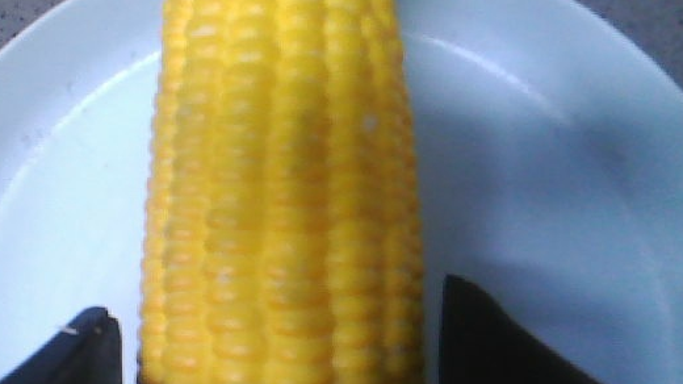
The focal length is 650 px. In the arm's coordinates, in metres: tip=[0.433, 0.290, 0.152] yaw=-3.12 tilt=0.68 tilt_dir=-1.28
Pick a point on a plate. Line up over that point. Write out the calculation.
Plate: at (557, 138)
Going straight down, the gripper lands at: (288, 350)
Error right in the image ≈ 0.055 m
Error up in the image ≈ 0.043 m
Image right, in the arm's axes = (cos(yaw), sin(yaw)) = (cos(-3.12), sin(-3.12)) = (-1.000, -0.022)
Image up, in the arm's axes = (-sin(yaw), cos(yaw)) = (0.022, -1.000)
Move = error right × image right + error up × image up = 0.055 × (-1.000, -0.022) + 0.043 × (0.022, -1.000) = (-0.054, -0.044) m
New position = tip + move = (0.433, 0.290) + (-0.054, -0.044) = (0.379, 0.246) m
Distance to move = √((-0.054)² + (-0.044)²) = 0.070 m
Lined up already (within 0.02 m)? 0.070 ≥ 0.02, so no
